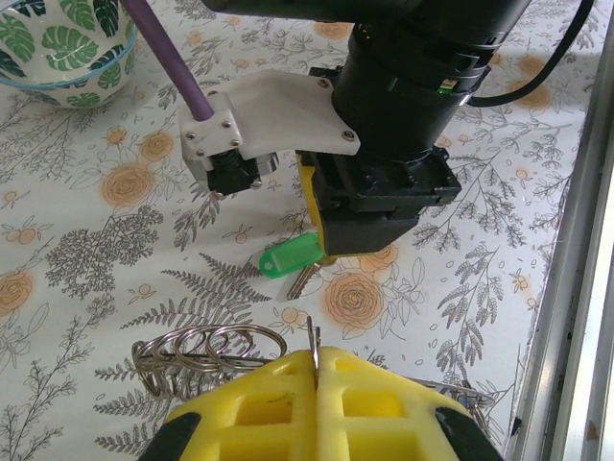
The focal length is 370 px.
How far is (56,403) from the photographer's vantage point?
0.22 metres

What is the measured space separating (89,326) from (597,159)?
1.336 feet

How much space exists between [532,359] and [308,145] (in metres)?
0.20

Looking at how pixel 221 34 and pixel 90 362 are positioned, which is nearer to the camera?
pixel 90 362

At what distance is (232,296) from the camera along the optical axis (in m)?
0.25

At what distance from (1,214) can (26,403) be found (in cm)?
14.4

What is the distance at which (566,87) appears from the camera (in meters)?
0.35

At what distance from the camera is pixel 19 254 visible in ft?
0.86

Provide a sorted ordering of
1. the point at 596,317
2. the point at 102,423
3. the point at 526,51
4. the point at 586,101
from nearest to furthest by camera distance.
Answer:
the point at 102,423 → the point at 596,317 → the point at 586,101 → the point at 526,51

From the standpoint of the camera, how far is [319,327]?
237mm

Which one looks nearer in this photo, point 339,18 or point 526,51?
point 339,18

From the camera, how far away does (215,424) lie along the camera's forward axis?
2.42 inches

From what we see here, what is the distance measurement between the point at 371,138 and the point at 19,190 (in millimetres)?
281

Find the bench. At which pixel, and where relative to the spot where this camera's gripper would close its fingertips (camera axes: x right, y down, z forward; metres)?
(87, 250), offset (-0.161, -0.021, 0.171)

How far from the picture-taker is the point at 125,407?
217 millimetres

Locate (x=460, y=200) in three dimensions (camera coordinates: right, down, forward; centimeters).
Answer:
(11.5, -2.4, 28.7)

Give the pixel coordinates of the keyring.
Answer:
(210,351)

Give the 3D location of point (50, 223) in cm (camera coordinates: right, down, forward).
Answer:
(-19.3, -0.6, 27.5)

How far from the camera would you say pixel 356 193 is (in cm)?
15.8
